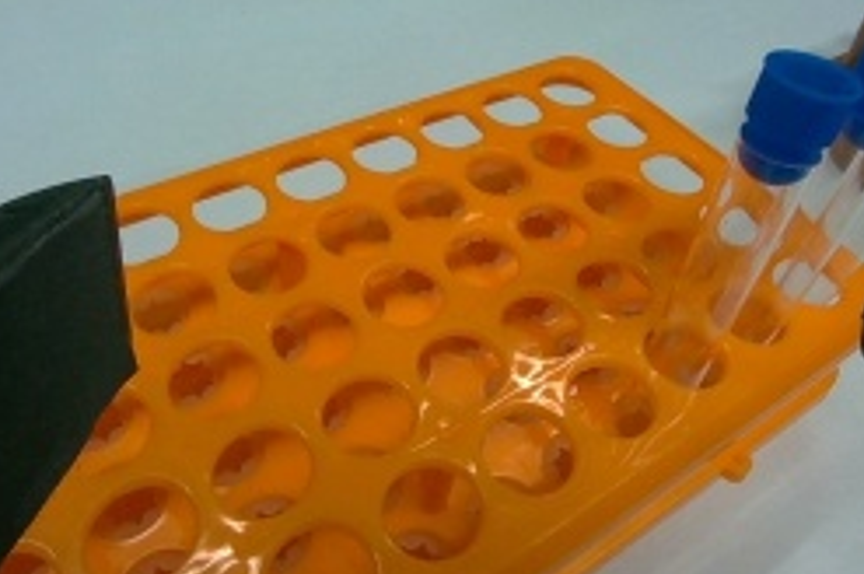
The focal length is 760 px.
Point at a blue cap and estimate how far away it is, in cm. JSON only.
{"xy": [806, 92], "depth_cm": 12.3}
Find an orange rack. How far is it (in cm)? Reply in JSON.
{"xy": [393, 428], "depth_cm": 15.2}
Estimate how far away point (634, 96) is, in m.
0.238
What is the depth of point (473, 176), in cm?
21.0
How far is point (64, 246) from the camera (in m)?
0.073
